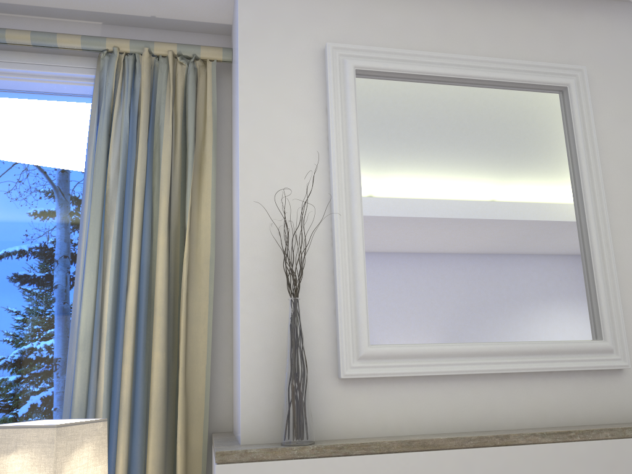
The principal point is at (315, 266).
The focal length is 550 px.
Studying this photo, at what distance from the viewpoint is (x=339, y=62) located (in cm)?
155

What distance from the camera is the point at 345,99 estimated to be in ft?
5.03

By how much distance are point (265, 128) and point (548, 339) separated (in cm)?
98

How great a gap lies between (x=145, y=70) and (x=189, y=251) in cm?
62

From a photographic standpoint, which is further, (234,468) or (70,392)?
(70,392)

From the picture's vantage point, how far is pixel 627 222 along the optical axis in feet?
5.47

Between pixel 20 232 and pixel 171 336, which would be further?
pixel 20 232

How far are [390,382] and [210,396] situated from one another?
60cm

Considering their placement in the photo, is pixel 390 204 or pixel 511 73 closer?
pixel 390 204

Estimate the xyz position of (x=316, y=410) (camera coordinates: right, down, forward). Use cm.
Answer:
(0, 36, 137)

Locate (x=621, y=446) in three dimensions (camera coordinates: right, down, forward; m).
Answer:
(0.78, 0.46, 1.40)

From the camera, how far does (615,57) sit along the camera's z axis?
1.79m

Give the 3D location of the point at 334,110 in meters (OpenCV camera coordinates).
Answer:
(0.05, -0.43, 1.51)

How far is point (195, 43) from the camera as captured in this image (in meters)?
1.93

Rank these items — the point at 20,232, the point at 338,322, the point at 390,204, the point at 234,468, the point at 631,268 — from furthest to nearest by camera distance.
the point at 20,232
the point at 631,268
the point at 390,204
the point at 338,322
the point at 234,468

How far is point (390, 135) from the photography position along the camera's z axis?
5.11ft

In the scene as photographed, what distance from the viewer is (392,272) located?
57.9 inches

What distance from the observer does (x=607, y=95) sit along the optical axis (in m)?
1.75

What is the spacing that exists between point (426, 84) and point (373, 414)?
96 cm

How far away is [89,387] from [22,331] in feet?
1.02

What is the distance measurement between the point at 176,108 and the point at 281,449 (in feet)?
3.77

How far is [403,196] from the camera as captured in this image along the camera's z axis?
153 centimetres

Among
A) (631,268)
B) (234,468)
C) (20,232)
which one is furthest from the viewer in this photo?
(20,232)
